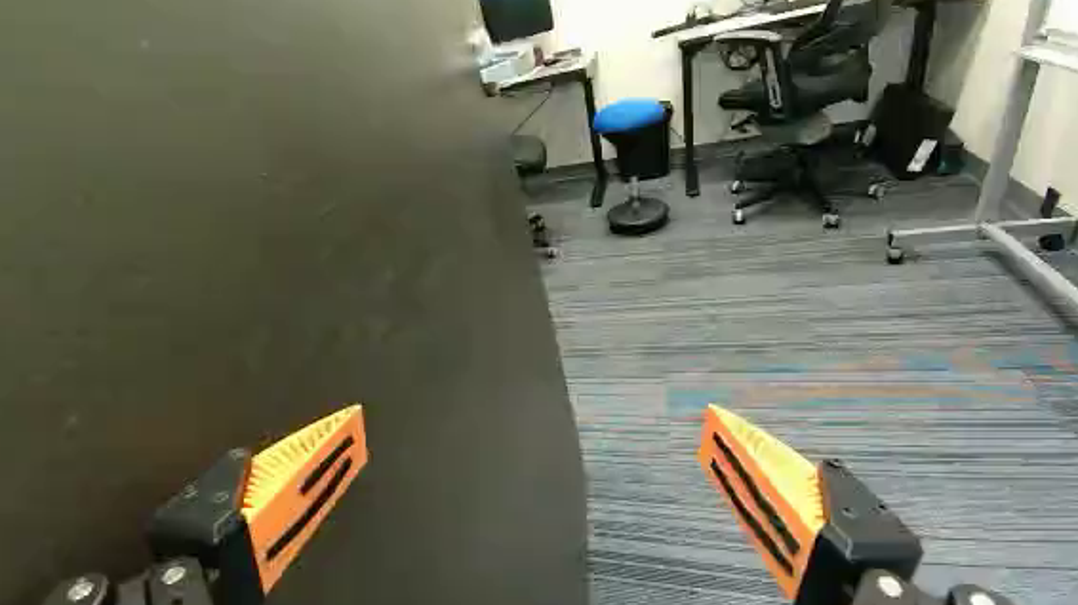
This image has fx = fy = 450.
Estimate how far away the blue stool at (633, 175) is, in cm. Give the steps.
Real span ≈ 60.0 cm
Edges: (633, 99), (633, 234)
Span in pixels = 234 − 99 = 135 px
Depth = focal length × real span ÷ span in pixels = 450 × 60.0 ÷ 135 = 200.0 cm
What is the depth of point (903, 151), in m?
2.125
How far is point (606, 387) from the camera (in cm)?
144.4
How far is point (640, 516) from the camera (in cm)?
107.5
